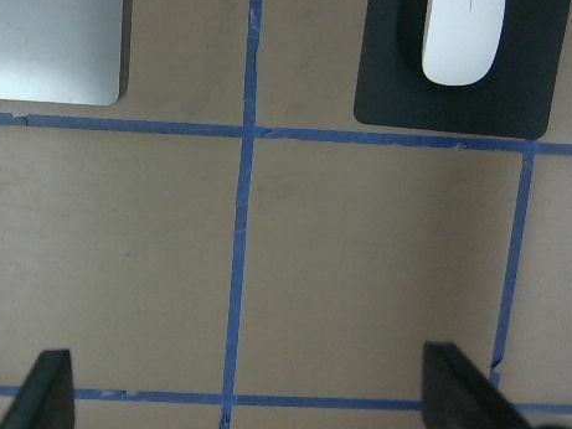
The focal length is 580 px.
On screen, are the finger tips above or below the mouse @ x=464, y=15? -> below
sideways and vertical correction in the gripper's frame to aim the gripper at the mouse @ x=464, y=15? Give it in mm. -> right by 187, up by 129
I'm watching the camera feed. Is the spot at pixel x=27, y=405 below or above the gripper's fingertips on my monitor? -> below
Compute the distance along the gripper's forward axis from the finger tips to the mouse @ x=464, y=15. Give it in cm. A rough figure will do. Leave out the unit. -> 29
